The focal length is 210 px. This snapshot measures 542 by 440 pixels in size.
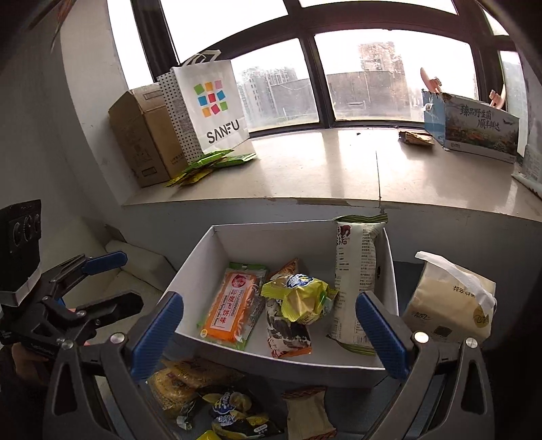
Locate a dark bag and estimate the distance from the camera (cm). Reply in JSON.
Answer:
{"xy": [234, 410], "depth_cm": 17.8}

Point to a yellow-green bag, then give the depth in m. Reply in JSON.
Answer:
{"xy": [301, 298], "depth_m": 0.229}

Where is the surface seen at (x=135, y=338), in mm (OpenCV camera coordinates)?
(-53, 42, 64)

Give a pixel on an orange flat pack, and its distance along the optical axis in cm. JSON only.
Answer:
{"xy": [230, 308], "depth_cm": 30.7}

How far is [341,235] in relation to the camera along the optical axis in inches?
10.40

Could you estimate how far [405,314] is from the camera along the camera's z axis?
0.222m

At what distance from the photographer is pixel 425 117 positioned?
1.575 ft

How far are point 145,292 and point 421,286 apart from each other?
102.6cm

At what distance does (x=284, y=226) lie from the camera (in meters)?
0.324

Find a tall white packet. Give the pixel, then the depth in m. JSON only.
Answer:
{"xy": [356, 271], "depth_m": 0.234}

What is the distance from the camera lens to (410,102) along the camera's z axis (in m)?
0.523

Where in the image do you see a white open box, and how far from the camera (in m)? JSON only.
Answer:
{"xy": [200, 257], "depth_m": 0.337}

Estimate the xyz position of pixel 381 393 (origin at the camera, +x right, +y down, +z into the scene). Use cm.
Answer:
(14.9, 20.6, 17.9)

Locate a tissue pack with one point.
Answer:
[451, 305]

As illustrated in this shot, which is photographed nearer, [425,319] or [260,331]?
[425,319]

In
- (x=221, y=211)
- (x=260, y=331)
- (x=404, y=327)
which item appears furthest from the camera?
(x=221, y=211)

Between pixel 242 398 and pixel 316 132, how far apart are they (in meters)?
0.791

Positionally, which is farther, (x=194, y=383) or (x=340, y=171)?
(x=340, y=171)

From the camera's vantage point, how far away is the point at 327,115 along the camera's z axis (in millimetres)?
697

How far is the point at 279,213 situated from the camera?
15.28 inches

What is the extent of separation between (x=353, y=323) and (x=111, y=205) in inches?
40.14

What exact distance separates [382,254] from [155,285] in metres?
0.901

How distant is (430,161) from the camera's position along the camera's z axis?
340 millimetres
